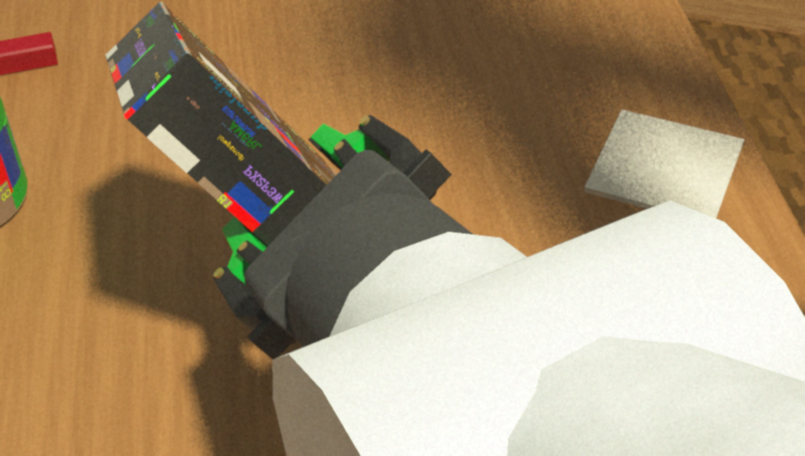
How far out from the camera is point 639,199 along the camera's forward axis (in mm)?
687

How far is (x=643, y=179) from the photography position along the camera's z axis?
27.49 inches

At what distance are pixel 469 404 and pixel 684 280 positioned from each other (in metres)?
0.066

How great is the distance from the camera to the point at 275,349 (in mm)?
476

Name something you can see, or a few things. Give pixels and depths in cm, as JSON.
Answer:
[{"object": "tile", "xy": [664, 164], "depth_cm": 70.6}]

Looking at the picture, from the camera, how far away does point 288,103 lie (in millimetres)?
760

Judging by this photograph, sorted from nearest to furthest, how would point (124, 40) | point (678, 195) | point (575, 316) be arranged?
point (575, 316), point (124, 40), point (678, 195)

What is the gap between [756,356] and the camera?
0.299 m

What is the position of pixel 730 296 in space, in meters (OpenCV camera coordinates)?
(0.080, 0.017, 0.305)

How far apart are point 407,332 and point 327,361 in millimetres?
21

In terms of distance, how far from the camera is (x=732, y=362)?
0.276m

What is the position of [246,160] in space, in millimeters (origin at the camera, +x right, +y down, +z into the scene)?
(-65, -28, 515)

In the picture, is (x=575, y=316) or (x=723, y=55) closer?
(x=575, y=316)

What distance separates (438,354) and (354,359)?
20 millimetres

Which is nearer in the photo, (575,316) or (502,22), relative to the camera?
(575,316)

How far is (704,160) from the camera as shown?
70.8 cm

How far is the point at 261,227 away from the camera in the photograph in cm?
52.9

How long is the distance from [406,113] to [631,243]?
17.19 inches
